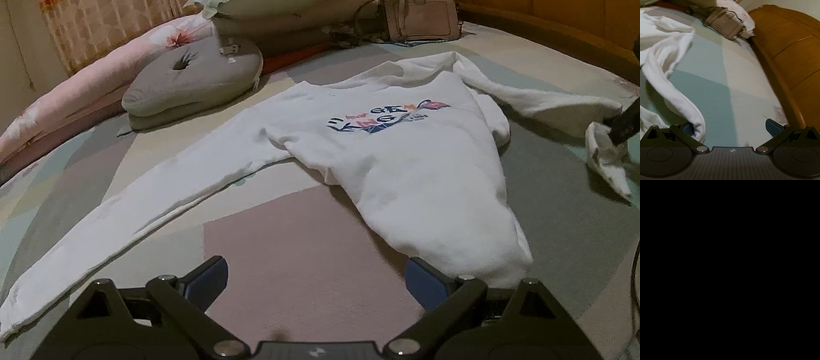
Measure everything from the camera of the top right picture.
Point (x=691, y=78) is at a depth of 22.3 cm.
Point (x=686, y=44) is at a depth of 24.6 cm.
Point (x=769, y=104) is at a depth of 39.4 cm.
